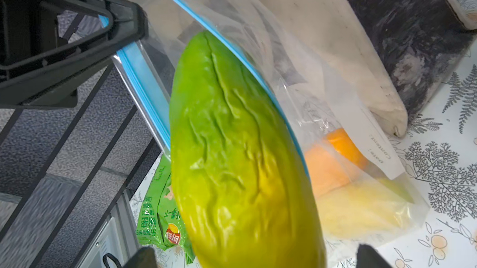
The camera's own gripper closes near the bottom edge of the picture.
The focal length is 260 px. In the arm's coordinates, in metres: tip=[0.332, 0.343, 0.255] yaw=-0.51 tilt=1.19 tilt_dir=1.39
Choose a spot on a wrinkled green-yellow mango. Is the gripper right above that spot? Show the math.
Wrinkled green-yellow mango: pixel (238, 158)
Spot straight below the gripper: (253, 260)
Error right in the picture ≈ 0.007 m, ignoring height (the point only appears left of the landing spot because of the viewpoint)
Error up in the picture ≈ 0.028 m
Picture right, in the arm's axes = (cos(yaw), sin(yaw)) = (cos(-0.51), sin(-0.51)) = (0.873, -0.488)
Picture up, in the arm's axes = (-sin(yaw), cos(yaw)) = (0.488, 0.873)
Move = error right × picture right + error up × picture up = 0.007 × (0.873, -0.488) + 0.028 × (0.488, 0.873) = (0.020, 0.021) m
Goal = tip + move = (0.332, 0.343) + (0.020, 0.021) = (0.352, 0.364) m
Length of the move = √(0.020² + 0.021²) = 0.029 m
Lined up (within 0.02 m)? 0.029 ≥ 0.02, so no
